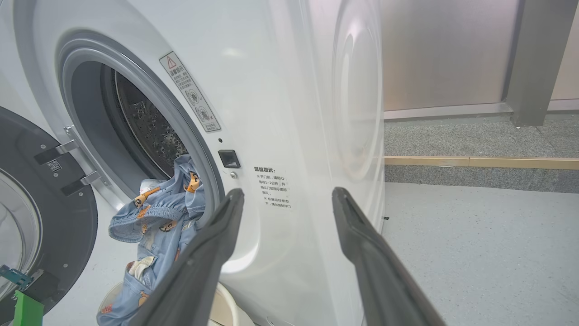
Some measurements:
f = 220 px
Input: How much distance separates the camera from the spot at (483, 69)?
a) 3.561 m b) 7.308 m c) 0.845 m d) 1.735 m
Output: c) 0.845 m
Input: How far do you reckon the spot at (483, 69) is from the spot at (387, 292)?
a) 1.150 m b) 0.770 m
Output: a) 1.150 m
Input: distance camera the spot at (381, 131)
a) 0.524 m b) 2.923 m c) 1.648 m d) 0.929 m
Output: a) 0.524 m
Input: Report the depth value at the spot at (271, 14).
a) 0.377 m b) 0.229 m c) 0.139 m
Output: c) 0.139 m
